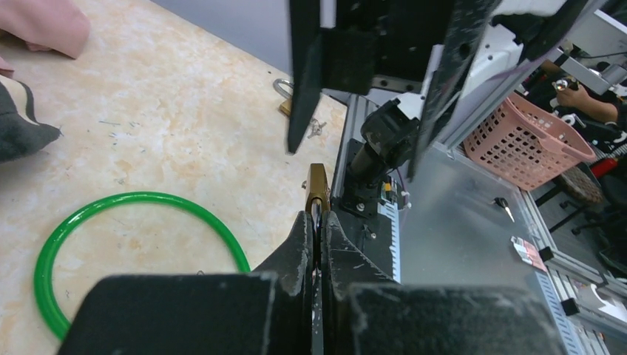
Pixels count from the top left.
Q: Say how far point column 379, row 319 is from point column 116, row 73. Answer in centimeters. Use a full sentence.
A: Point column 379, row 319 and point column 116, row 73 sit about 59.3 centimeters from each other.
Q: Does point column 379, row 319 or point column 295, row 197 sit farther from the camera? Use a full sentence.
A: Between point column 379, row 319 and point column 295, row 197, the one lying at greater depth is point column 295, row 197.
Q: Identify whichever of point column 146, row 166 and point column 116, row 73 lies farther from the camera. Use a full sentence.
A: As for point column 146, row 166 and point column 116, row 73, the farther away is point column 116, row 73.
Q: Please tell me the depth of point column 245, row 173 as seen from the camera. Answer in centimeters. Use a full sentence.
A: In this image, the depth of point column 245, row 173 is roughly 48.2 centimeters.
